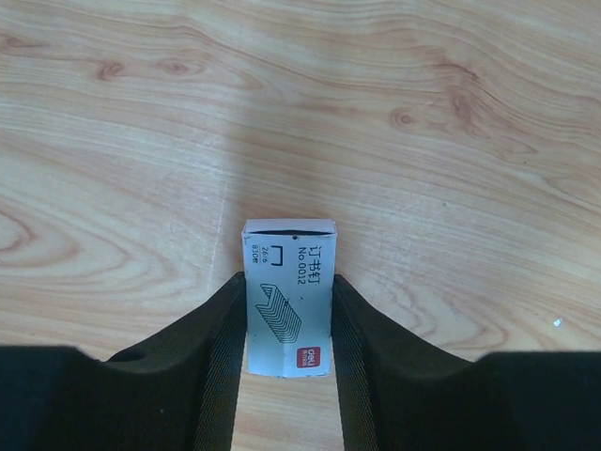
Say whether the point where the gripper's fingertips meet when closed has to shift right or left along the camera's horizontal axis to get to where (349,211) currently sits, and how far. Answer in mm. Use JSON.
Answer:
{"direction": "right", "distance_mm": 22}

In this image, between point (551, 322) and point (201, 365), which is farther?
point (551, 322)

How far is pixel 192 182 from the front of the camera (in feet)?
0.462

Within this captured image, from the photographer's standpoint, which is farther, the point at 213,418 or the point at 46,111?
the point at 46,111

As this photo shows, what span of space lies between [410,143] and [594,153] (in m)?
0.063

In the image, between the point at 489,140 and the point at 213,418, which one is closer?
the point at 213,418

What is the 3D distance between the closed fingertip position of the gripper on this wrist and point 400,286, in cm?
4.3

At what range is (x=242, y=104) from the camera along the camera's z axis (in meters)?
0.133

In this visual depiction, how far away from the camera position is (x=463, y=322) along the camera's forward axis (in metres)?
0.158

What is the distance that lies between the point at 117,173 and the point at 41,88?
36 mm

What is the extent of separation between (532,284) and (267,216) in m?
0.103

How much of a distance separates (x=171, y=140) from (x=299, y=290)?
0.217ft

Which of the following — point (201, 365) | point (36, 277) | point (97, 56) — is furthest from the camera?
point (36, 277)

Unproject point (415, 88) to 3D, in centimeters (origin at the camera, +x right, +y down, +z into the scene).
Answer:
(3.7, -4.4, 13.2)

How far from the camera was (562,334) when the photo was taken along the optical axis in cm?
16.0

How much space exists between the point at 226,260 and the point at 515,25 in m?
0.122

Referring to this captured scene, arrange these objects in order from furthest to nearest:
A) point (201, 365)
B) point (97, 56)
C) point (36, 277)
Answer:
1. point (36, 277)
2. point (97, 56)
3. point (201, 365)

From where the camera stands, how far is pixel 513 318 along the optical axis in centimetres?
15.8

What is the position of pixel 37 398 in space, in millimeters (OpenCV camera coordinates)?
(-21, 14, 31)

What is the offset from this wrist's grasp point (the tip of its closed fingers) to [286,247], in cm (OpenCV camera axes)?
(0.0, -1.3, -2.0)

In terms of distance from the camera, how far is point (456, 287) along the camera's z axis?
6.05 inches

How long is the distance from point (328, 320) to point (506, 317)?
0.074 meters

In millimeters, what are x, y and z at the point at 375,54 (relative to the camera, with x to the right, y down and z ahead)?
(24, -54, 129)

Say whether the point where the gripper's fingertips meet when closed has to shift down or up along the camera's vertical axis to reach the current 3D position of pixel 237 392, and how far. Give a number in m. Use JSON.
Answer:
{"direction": "down", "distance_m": 0.029}

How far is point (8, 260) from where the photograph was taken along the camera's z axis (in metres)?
0.149

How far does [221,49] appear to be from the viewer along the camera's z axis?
0.128 meters

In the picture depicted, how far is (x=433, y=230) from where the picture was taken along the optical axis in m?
0.147
